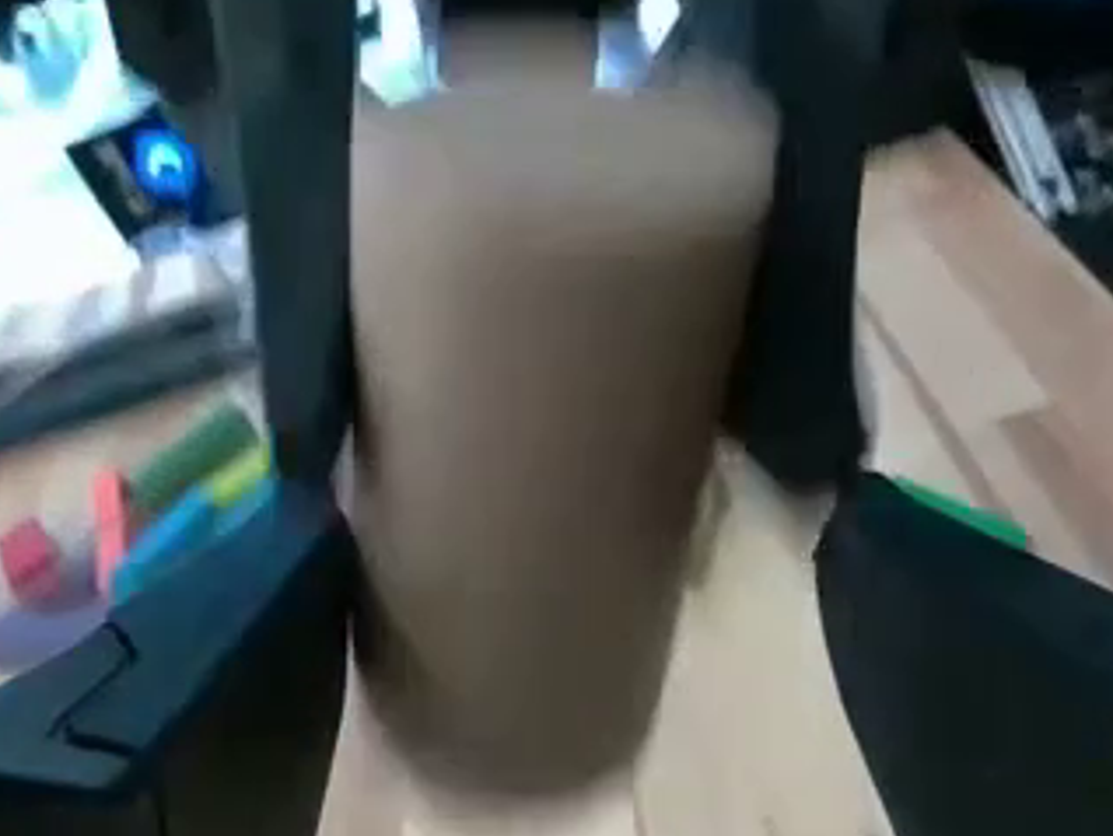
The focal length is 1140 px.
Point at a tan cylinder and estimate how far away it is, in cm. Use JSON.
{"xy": [554, 201], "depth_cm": 7.5}
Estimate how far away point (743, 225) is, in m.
0.079
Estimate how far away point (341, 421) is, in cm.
9.5
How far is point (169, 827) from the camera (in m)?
0.060
